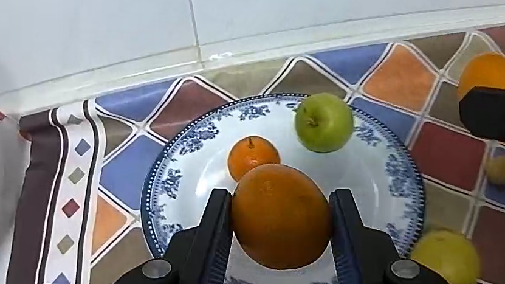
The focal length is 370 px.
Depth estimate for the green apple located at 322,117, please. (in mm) 297mm
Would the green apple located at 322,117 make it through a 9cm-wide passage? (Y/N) Y
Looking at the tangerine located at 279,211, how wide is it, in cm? 3.0cm
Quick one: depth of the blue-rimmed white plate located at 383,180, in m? 0.286m
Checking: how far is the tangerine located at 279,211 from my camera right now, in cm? 10.4cm
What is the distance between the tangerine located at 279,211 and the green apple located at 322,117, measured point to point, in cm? 19.7cm
